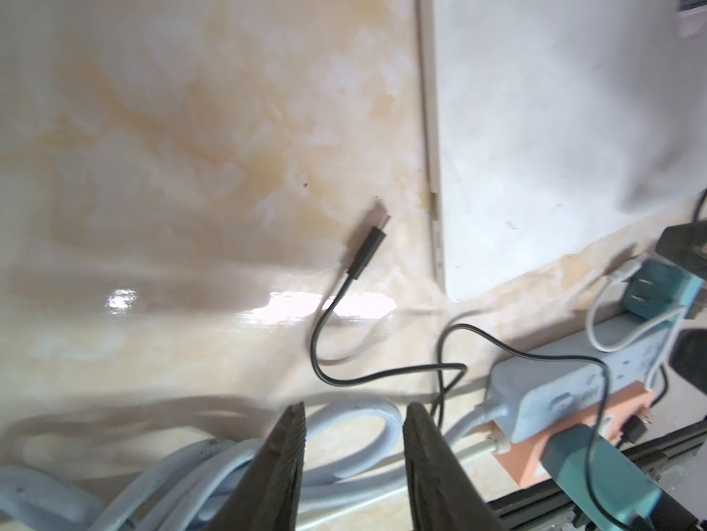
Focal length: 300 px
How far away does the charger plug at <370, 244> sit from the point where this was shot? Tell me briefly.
Depth: 12.6 centimeters.

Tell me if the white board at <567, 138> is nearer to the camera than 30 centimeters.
yes

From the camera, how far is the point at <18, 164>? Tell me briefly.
It's about 7.9 centimeters away.

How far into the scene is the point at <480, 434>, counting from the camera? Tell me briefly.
I'd estimate 22.3 centimeters.

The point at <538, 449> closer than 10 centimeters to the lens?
no

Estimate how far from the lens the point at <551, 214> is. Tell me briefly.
It's roughly 15.2 centimeters from the lens.

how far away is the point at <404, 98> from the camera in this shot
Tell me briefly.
Roughly 11.4 centimeters.

